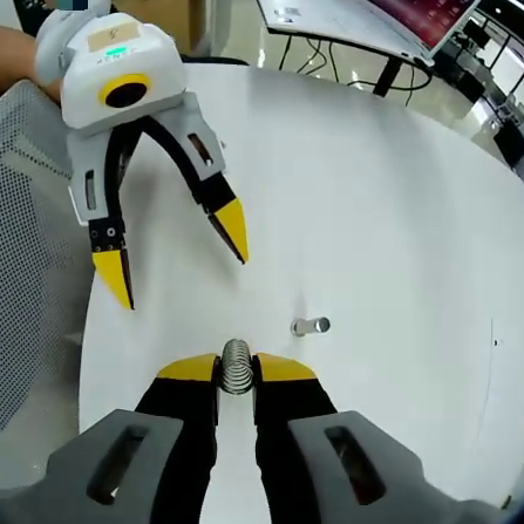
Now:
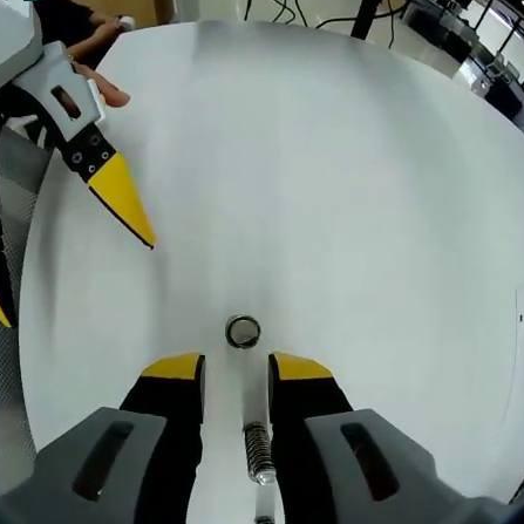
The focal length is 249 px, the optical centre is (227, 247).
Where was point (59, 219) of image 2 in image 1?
[147, 227]
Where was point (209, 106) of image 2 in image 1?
[268, 153]
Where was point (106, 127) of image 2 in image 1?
hidden
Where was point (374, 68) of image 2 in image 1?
[391, 123]
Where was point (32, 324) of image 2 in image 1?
[116, 310]
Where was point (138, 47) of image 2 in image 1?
[200, 82]
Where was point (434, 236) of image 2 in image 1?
[423, 263]
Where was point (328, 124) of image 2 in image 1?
[353, 176]
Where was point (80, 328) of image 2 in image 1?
[168, 314]
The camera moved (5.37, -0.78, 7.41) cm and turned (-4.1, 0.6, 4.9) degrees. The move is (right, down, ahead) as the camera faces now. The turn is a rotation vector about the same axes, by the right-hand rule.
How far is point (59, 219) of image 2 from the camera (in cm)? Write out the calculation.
Match in image 1: (147, 227)
Lens distortion: too large to triangulate
Estimated depth ≈ 17.4 cm
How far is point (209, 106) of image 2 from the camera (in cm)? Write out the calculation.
Match in image 1: (268, 153)
Lens distortion: too large to triangulate
Estimated depth ≈ 20.6 cm
